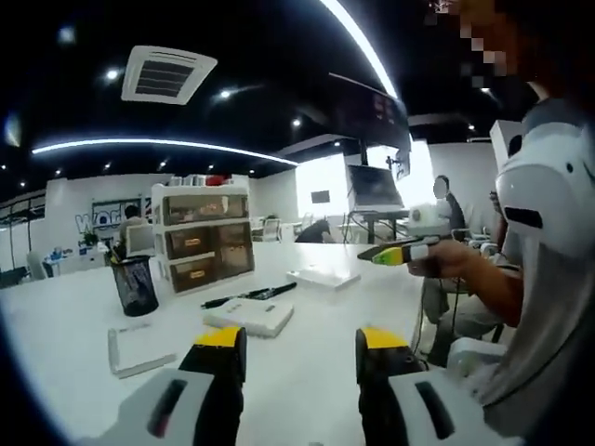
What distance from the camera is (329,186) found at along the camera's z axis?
5068mm

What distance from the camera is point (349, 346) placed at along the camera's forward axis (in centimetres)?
18.3

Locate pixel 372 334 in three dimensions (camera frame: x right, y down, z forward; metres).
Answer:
(0.035, 0.050, 0.084)

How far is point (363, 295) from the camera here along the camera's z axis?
0.315 m

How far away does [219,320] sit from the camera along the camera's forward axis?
234mm

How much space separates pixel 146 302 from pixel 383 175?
3.819 feet

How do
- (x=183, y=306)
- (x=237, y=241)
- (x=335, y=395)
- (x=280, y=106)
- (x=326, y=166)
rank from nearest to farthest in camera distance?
(x=335, y=395), (x=183, y=306), (x=237, y=241), (x=280, y=106), (x=326, y=166)

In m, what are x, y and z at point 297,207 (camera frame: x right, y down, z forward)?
(-0.131, -0.759, 5.536)

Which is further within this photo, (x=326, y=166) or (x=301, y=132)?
(x=326, y=166)

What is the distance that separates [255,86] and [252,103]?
0.451 metres

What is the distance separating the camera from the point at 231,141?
3.921 meters

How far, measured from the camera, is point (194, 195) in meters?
0.375

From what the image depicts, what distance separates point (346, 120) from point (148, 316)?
3.247ft

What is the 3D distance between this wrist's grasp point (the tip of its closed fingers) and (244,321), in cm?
14.2

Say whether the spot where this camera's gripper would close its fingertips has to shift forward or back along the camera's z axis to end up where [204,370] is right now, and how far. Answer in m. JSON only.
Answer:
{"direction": "back", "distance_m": 0.065}

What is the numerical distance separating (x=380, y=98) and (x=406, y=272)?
0.996 m

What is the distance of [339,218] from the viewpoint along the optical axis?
495.9 centimetres

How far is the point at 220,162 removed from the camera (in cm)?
506.2

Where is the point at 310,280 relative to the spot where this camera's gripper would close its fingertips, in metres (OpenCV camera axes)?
(0.019, 0.041, 0.262)

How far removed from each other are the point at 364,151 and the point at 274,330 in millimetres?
1036

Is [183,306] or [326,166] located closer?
[183,306]

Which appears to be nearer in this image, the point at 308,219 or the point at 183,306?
the point at 183,306

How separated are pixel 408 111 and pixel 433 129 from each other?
3.703 ft

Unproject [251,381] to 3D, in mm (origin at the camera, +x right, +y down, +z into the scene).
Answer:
(-45, 132, 136)

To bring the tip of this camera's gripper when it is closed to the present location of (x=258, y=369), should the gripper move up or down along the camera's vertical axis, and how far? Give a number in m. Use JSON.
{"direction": "down", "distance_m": 0.080}

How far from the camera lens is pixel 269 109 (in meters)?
2.968

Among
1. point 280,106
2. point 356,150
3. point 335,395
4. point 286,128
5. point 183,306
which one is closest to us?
point 335,395
